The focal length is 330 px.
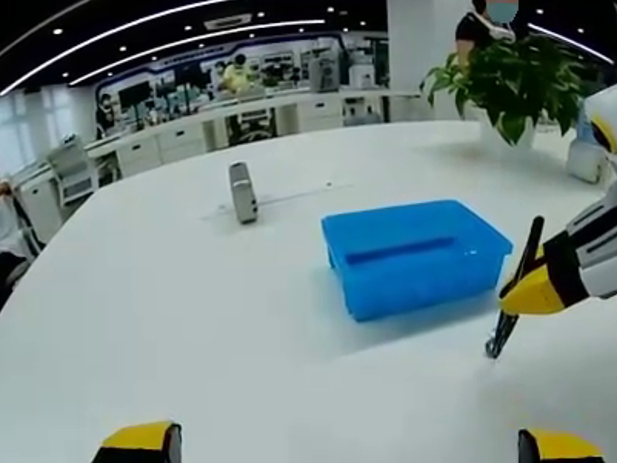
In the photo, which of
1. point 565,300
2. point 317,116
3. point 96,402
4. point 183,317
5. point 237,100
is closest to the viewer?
point 565,300

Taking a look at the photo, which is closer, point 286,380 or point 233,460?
point 233,460

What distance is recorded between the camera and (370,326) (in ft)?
0.88

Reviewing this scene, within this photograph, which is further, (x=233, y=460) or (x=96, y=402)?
(x=96, y=402)

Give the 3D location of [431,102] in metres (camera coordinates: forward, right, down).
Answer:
(0.694, 0.282, -0.318)

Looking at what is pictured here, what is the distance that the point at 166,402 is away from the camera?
22.0 centimetres

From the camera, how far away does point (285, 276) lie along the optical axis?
1.160 feet

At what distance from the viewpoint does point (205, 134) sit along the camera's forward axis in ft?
7.96

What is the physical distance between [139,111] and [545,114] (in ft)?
16.24

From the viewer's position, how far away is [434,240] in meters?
0.37

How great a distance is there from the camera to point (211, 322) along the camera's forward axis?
302 millimetres

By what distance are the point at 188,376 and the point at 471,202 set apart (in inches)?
18.18

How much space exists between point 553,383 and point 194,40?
583.7cm

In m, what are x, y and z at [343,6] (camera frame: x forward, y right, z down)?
(4.370, 0.422, -3.713)

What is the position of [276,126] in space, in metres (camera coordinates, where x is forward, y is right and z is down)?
(4.414, -0.480, -1.480)

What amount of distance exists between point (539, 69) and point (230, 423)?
77.5cm

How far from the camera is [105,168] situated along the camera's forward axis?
2.38 metres

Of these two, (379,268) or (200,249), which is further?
(200,249)

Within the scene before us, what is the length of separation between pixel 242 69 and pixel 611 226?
4986 millimetres

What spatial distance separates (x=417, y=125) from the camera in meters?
1.08

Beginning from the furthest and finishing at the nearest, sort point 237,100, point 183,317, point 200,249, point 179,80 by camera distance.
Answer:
point 179,80, point 237,100, point 200,249, point 183,317

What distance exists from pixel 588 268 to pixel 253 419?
9.37 inches

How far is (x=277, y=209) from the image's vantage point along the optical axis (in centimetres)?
51.9
